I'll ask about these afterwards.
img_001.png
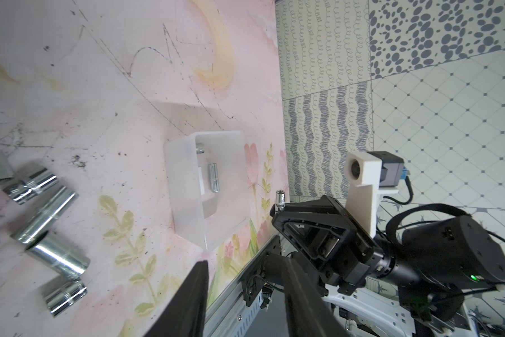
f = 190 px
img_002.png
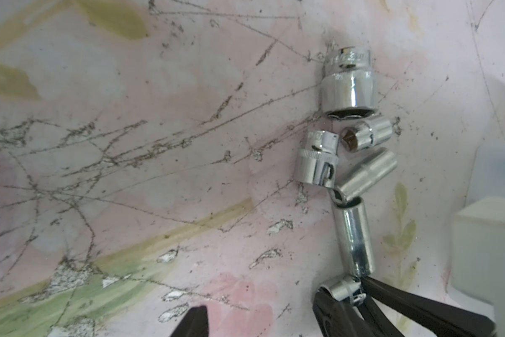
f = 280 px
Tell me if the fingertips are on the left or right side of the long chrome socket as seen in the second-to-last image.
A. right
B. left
A.
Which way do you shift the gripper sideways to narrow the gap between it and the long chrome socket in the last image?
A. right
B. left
A.
